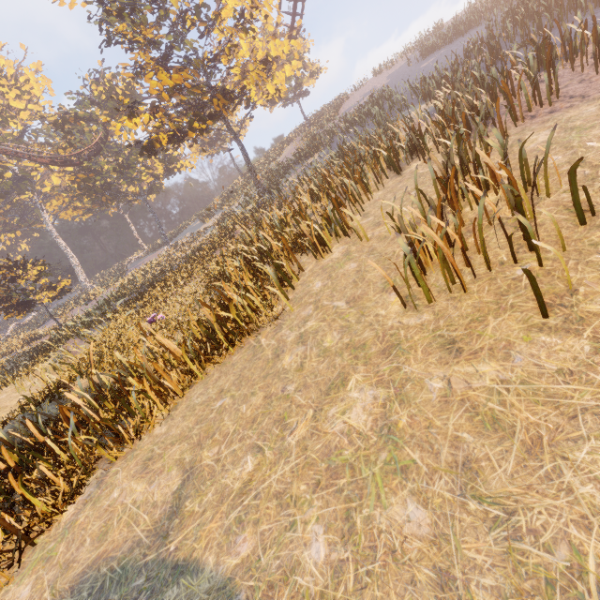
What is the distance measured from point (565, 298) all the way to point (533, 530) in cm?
237

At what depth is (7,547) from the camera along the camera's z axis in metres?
4.58

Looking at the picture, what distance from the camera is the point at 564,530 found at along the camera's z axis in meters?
1.93

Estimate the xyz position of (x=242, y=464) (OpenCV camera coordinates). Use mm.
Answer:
(-742, 2118, 3861)

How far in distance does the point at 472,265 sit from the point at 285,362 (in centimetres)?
334

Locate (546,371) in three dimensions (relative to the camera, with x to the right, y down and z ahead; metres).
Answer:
(2.26, 0.66, 2.76)

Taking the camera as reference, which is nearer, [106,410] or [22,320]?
[106,410]

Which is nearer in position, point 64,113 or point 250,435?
point 250,435

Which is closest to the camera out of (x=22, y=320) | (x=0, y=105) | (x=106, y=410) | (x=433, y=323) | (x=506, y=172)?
(x=433, y=323)

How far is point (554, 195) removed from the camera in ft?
15.5

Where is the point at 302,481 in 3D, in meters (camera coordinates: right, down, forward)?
(0.03, 1.94, 3.21)

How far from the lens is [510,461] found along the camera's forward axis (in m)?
2.37

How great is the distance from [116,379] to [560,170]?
10.3 metres

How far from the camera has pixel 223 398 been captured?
5383 millimetres

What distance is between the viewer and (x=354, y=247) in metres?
7.56

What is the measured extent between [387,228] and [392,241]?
0.40 metres

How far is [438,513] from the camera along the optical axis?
2.36 meters

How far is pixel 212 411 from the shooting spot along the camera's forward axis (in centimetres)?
525

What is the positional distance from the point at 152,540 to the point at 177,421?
2162mm

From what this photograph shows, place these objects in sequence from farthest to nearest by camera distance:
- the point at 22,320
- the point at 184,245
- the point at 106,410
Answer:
the point at 22,320
the point at 184,245
the point at 106,410

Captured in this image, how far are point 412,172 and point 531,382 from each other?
8.67 meters

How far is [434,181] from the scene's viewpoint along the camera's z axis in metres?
6.42

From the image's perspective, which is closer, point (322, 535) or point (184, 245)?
point (322, 535)
